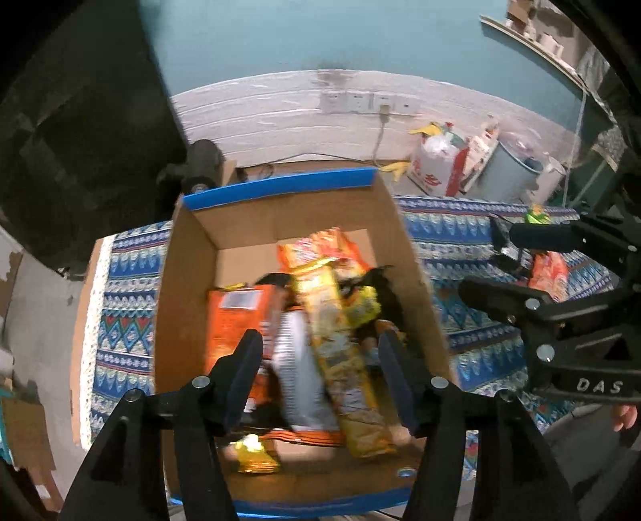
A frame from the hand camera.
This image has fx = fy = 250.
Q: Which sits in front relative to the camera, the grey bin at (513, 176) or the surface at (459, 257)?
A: It's the surface at (459, 257).
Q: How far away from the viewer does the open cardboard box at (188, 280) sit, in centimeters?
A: Approximately 24.3 centimeters.
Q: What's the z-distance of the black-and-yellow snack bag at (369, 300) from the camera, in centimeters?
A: Around 21.9 centimeters.
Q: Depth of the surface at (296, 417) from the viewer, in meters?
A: Looks like 0.197 meters.
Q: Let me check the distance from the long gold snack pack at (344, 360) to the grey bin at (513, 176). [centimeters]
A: That's roughly 97.1 centimeters.
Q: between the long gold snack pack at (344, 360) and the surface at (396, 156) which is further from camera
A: The surface at (396, 156) is deeper.
